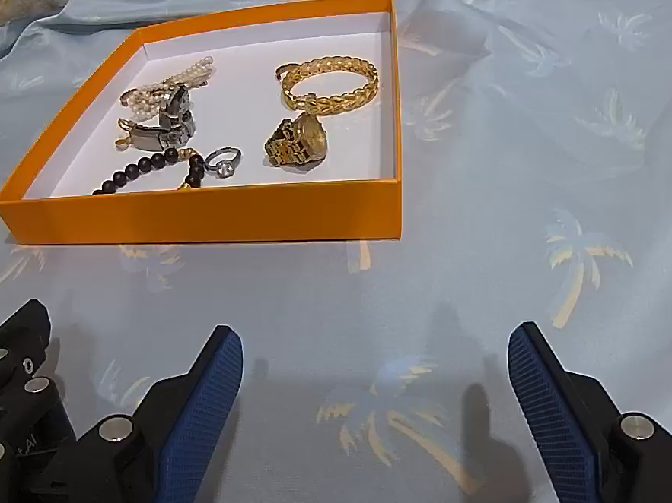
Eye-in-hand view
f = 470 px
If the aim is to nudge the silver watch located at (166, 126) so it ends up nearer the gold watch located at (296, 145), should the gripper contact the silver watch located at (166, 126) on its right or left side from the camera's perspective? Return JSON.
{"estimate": "left"}

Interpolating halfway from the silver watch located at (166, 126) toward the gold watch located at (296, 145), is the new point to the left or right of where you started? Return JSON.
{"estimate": "right"}

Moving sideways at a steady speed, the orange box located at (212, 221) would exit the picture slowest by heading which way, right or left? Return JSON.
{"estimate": "right"}

